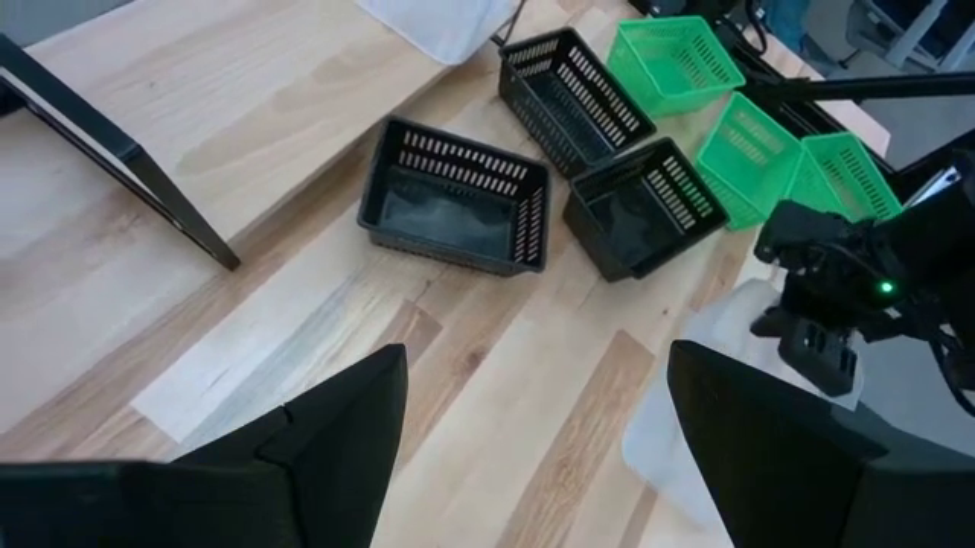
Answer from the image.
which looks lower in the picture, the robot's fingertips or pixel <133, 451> In the picture, pixel <133, 451> appears lower than the robot's fingertips.
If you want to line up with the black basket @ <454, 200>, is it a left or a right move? Left, judging by the image.
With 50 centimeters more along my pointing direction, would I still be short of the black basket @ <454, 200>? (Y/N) N.
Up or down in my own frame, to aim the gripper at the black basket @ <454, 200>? Move down.
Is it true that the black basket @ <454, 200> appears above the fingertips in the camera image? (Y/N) Y.
